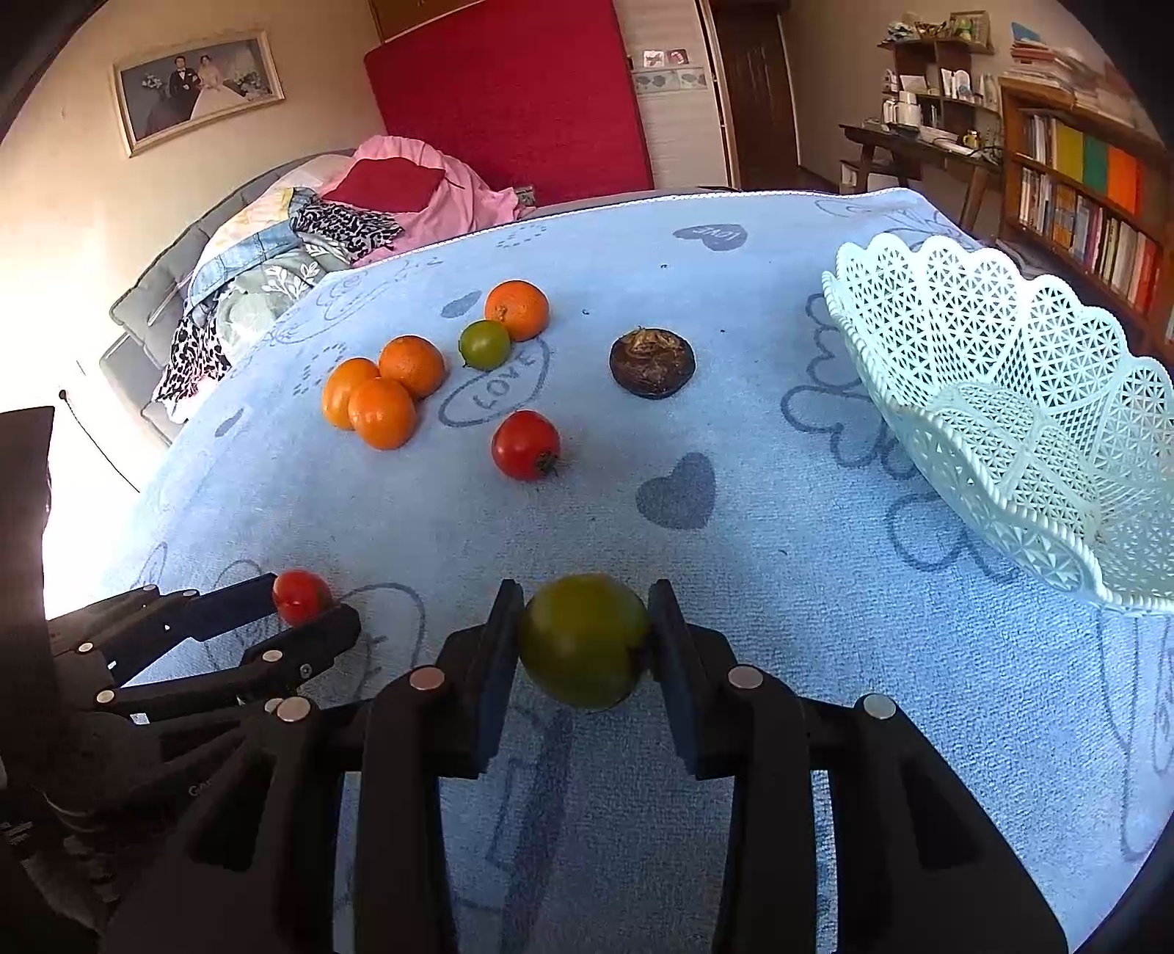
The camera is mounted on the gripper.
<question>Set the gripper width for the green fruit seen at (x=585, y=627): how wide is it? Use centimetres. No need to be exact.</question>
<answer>3 centimetres</answer>
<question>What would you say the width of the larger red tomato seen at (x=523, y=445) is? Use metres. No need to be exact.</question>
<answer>0.03 metres</answer>
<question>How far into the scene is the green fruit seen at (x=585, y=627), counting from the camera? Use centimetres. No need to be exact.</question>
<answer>10 centimetres</answer>
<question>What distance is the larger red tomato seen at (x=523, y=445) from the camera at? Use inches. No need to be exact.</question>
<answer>7 inches</answer>
